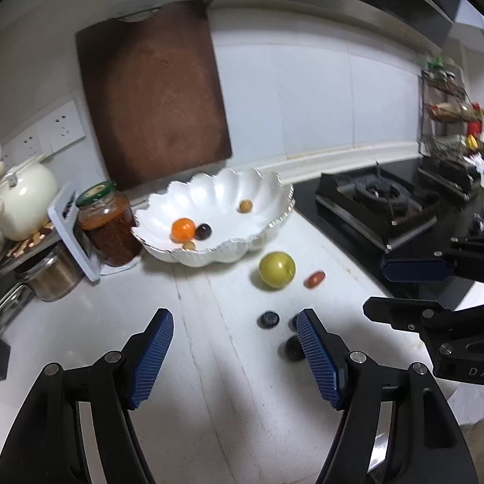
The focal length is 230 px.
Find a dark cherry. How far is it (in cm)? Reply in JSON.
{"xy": [203, 232], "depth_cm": 38.8}
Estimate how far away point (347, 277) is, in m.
0.294
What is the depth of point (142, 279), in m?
0.362
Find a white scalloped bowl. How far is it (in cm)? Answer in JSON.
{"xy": [209, 200], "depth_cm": 49.4}
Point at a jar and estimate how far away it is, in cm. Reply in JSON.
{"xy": [106, 219], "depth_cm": 33.1}
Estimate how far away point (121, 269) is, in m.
0.387
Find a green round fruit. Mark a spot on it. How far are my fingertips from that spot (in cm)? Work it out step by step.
Where the fingertips would meet: pixel (234, 312), depth ≈ 13.1 cm
Green round fruit: pixel (277, 266), depth ≈ 27.9 cm
Ahead = object depth - fingertip depth = 27.9 - 13.1 = 14.8 cm
Right of the fingertips ≈ 5.3 cm
Down from the fingertips ≈ -1.8 cm
Distance = √(ahead² + right² + down²) = √(14.8² + 5.3² + (-1.8)²) = 15.8 cm
